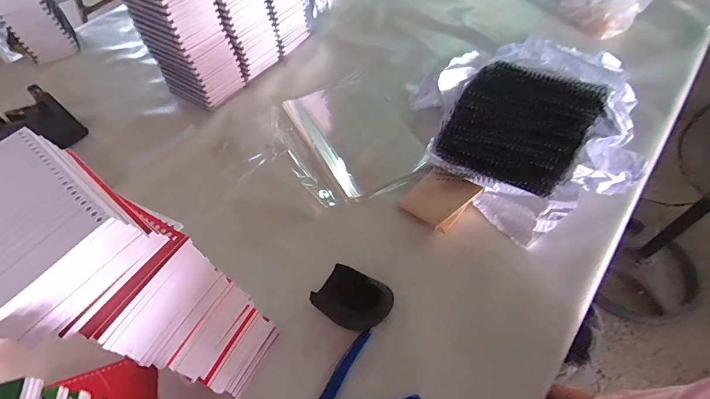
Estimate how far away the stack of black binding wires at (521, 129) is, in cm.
53.7
